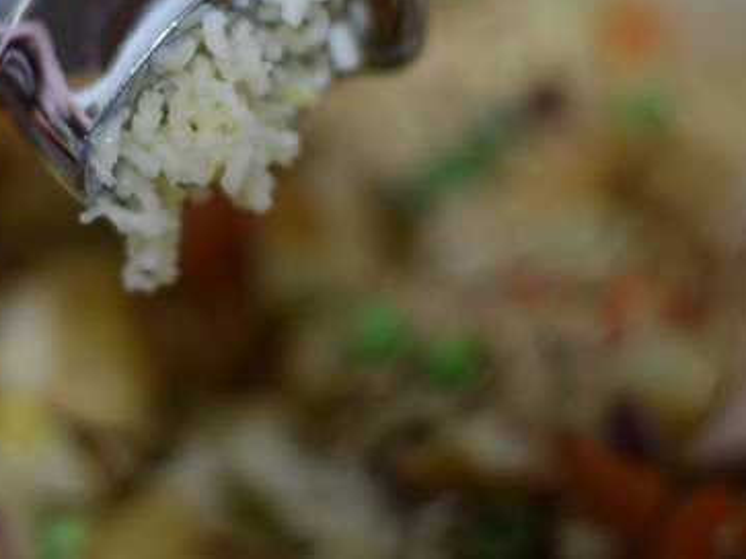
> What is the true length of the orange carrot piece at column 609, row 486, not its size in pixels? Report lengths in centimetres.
1.8 cm
